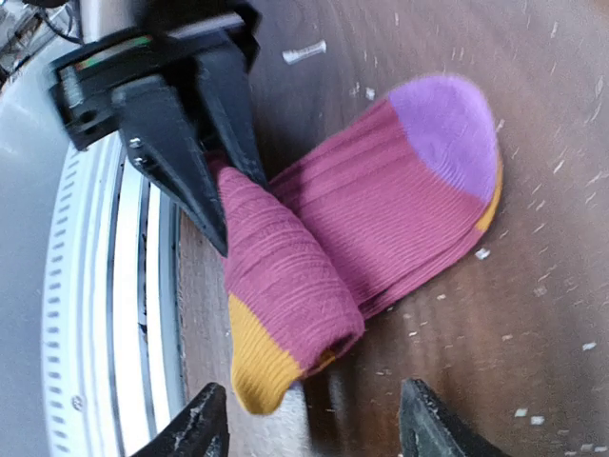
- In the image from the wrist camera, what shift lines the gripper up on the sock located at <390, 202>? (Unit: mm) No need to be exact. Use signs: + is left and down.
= (-34, -42)
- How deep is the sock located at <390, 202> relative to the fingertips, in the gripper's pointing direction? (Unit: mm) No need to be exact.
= 66
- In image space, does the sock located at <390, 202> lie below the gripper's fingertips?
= no
